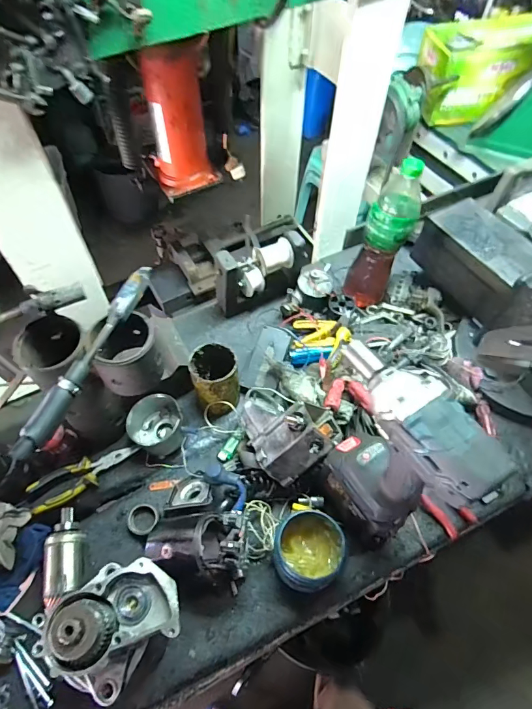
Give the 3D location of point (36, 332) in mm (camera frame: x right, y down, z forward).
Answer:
(-310, -27, 523)

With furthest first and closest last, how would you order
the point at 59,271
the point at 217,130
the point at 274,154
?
the point at 274,154 > the point at 217,130 > the point at 59,271

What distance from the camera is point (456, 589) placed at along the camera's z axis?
1360 millimetres

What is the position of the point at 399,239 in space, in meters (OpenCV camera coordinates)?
(0.221, -0.189, 0.723)

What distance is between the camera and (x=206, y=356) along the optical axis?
2.168 feet

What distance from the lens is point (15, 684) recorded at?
466 millimetres

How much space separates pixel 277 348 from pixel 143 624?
465mm

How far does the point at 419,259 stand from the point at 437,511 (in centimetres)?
49.1

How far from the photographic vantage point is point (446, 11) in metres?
1.82

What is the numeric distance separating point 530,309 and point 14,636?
87.0 centimetres

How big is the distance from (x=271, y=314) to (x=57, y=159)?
1.99 metres

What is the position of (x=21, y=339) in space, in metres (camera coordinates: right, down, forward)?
(-0.318, -0.017, 0.502)

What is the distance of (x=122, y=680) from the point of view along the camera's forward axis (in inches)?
15.23

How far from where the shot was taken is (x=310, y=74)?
1.08 meters

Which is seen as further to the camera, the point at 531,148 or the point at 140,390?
the point at 531,148

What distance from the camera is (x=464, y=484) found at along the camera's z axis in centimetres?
31.9

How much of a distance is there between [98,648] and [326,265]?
744mm

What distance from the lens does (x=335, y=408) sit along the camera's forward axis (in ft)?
2.04

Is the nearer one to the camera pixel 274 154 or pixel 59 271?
pixel 59 271

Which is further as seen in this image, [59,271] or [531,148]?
[531,148]

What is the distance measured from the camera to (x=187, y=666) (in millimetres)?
493

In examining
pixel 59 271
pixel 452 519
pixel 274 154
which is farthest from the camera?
pixel 274 154

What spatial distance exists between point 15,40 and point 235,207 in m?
1.91
